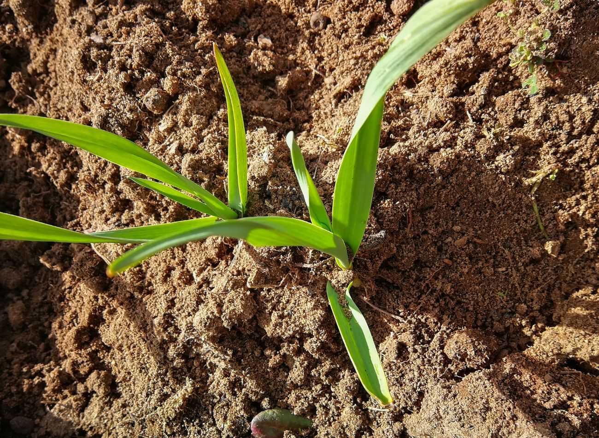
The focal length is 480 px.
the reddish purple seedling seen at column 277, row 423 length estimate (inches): 1
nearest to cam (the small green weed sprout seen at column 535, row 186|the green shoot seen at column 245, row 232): green shoot
